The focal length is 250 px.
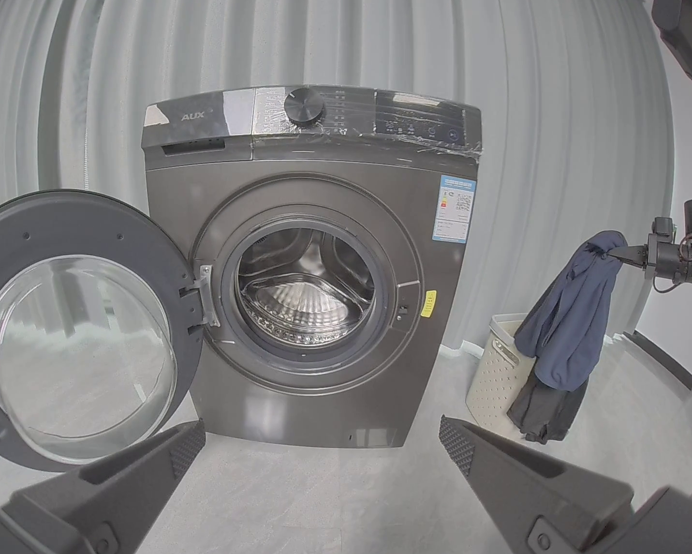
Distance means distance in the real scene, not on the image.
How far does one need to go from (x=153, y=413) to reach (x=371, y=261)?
0.451m

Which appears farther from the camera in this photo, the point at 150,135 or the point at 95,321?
the point at 150,135

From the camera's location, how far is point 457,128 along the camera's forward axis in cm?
36.3

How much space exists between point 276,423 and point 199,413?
225mm

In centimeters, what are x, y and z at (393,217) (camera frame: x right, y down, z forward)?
(8.0, -10.1, 41.9)

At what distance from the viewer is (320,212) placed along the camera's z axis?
1.359 ft

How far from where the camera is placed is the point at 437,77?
2.540ft

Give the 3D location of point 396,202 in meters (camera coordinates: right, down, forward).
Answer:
(0.084, -0.123, 0.404)

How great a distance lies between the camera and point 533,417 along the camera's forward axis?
53.1 cm

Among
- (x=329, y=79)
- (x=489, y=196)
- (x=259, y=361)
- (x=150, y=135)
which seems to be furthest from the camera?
(x=489, y=196)

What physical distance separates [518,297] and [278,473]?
1272 millimetres

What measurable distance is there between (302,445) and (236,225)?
0.606 meters

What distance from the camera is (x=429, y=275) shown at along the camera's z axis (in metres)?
0.452

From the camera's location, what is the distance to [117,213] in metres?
0.256

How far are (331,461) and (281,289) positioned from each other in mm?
530

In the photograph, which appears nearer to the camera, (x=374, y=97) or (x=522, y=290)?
(x=374, y=97)

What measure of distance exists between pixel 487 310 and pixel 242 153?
1.187 metres

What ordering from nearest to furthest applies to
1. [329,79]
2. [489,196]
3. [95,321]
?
[95,321]
[329,79]
[489,196]

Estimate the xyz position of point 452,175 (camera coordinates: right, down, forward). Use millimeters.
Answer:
(179, -168, 392)

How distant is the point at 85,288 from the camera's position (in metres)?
0.228

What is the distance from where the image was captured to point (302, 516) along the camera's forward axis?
1.404ft

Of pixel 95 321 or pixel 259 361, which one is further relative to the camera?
pixel 259 361

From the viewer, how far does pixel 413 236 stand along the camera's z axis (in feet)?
1.397
